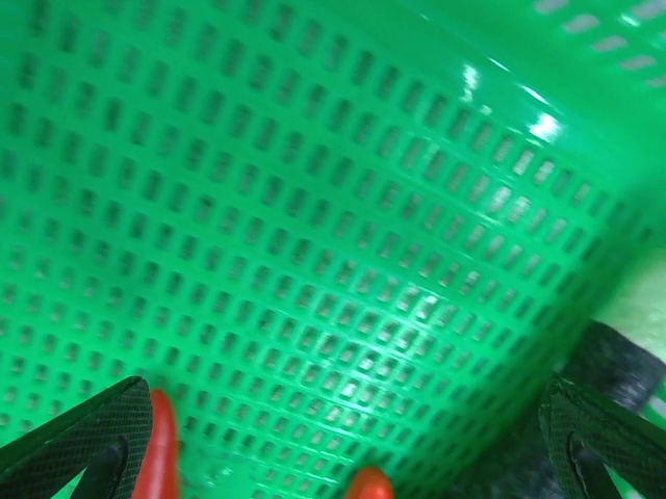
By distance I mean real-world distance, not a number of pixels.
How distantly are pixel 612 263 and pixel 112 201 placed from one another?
139 millimetres

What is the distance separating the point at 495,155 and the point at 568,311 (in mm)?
56

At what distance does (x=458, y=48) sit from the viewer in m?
0.092

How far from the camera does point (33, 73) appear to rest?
89mm

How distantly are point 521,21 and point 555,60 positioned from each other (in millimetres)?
13

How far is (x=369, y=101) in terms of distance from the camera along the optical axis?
9.7cm

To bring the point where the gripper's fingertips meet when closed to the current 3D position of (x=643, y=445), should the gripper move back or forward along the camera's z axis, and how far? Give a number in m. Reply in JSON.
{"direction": "back", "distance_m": 0.032}

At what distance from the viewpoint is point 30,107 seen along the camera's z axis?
92 millimetres

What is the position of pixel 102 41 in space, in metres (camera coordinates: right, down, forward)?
(-0.051, -0.046, 0.088)

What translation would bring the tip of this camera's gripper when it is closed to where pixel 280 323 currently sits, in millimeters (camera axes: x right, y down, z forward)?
(-19, -13, 24)

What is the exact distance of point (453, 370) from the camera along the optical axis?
129 mm

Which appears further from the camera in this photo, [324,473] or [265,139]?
[324,473]

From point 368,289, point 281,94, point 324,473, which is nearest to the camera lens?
point 281,94

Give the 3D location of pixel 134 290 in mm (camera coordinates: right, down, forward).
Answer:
(-56, 11, 112)

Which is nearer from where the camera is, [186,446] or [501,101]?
[501,101]

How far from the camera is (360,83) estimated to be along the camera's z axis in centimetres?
9.5

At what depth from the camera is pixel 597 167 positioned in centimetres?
10.6

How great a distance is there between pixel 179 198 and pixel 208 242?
0.045 feet

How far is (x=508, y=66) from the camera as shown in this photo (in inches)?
3.73

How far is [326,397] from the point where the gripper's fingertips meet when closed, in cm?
3.9

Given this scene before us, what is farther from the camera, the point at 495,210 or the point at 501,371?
the point at 501,371

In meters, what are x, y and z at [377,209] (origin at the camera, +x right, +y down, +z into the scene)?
(0.011, -0.011, 0.107)

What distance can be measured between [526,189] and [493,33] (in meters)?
0.039

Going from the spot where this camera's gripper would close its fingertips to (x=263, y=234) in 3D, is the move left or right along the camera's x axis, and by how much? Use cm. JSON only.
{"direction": "left", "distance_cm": 2.1}

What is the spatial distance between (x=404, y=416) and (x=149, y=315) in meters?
0.087

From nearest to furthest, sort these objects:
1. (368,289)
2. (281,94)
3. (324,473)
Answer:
(281,94) < (368,289) < (324,473)

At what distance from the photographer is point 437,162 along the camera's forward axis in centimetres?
10.3
